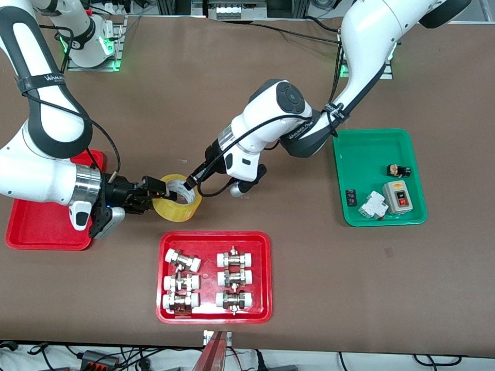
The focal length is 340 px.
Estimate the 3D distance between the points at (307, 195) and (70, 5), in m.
0.959
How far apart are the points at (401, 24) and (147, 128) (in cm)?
83.6
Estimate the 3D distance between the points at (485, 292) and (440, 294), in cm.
13.6
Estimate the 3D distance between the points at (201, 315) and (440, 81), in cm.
118.3
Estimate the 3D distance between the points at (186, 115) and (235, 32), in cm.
40.2
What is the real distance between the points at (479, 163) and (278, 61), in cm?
78.4
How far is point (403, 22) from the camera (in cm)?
60.3
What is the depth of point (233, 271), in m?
1.022
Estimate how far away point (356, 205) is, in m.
1.084
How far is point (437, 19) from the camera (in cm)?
68.3
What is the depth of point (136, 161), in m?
1.148
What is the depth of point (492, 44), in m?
1.310
